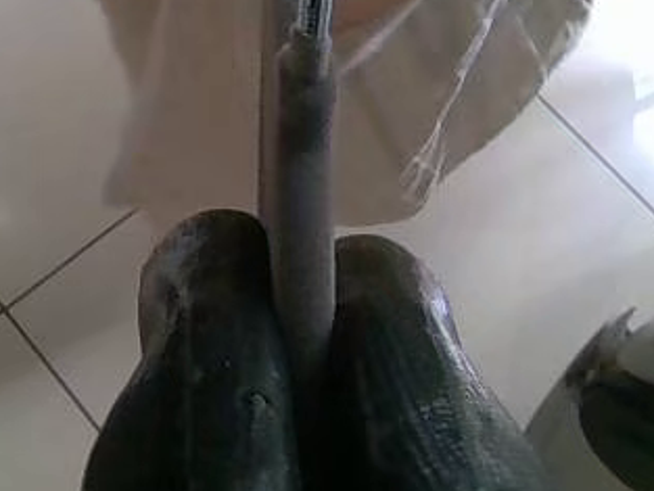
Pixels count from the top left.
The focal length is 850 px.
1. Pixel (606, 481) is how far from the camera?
46.0 centimeters
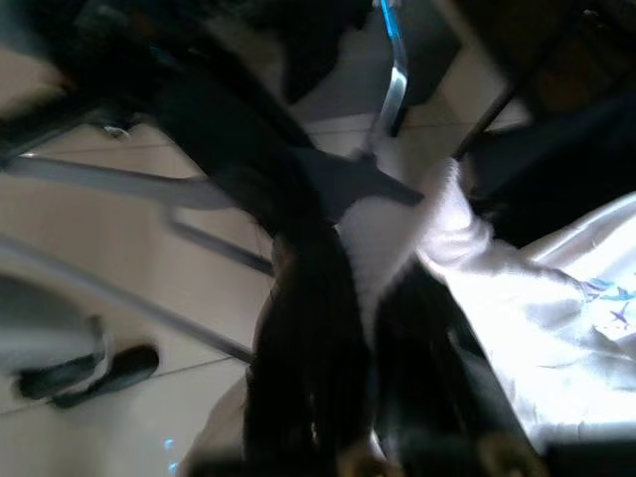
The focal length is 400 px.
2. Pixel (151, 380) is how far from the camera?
73.7 centimeters
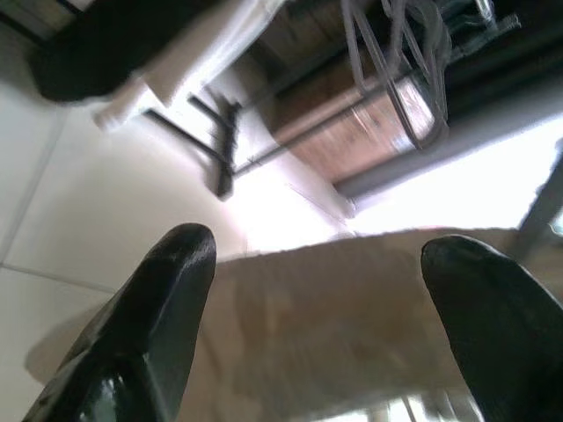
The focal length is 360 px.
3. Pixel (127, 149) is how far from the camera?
84.1 centimeters
